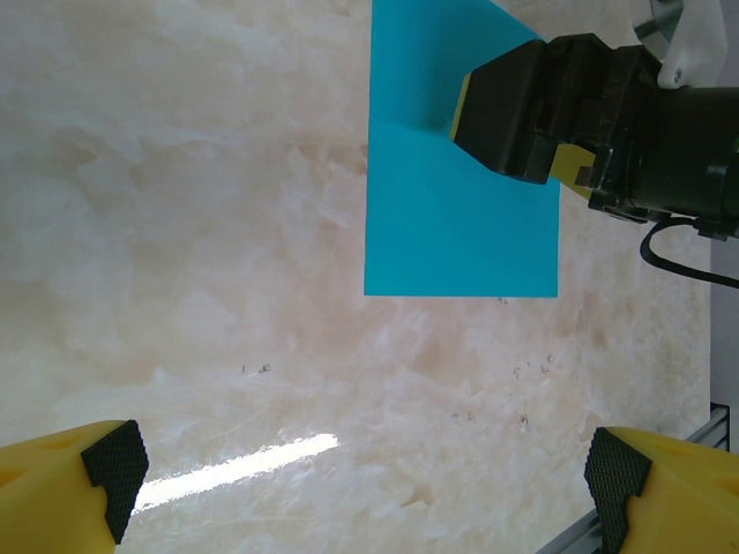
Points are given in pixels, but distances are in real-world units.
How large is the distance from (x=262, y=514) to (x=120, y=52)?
19.6 cm

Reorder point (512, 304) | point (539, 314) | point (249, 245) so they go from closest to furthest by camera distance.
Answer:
point (249, 245) → point (512, 304) → point (539, 314)

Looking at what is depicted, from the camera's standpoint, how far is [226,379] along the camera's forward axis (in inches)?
7.51

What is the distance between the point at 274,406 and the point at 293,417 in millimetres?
12

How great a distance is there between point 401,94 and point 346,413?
0.17m

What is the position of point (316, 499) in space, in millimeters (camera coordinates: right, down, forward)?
(-22, 106, 219)

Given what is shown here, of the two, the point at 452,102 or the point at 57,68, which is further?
the point at 452,102

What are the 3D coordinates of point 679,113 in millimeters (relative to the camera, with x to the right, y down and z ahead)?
(135, -71, 191)

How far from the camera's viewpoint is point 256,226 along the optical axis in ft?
0.65

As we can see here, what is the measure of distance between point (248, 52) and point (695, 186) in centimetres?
19.7

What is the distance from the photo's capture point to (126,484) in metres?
0.09

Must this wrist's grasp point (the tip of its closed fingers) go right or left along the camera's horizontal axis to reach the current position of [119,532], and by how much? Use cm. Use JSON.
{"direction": "left", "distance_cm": 4.8}

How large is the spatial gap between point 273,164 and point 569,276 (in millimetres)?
273

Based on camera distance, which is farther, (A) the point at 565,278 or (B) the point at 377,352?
(A) the point at 565,278

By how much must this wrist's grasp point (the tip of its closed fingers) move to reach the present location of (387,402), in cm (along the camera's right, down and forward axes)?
(1.3, 3.2, 15.3)

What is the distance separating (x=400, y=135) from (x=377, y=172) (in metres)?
0.03

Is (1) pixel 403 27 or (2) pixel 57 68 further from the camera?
(1) pixel 403 27

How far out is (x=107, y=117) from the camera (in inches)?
6.37

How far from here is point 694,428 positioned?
1.897 feet

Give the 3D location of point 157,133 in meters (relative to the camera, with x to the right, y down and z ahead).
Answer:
(-0.078, -0.056, 0.172)

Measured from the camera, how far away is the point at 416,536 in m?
0.26

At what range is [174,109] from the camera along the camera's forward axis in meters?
0.18

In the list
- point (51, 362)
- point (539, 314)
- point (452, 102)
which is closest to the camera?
point (51, 362)

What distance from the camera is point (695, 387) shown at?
58.1cm

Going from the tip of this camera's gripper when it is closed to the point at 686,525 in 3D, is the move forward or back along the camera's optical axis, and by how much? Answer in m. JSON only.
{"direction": "back", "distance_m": 0.027}

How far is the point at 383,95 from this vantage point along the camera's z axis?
243 mm

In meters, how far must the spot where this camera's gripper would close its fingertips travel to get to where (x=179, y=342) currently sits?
0.11
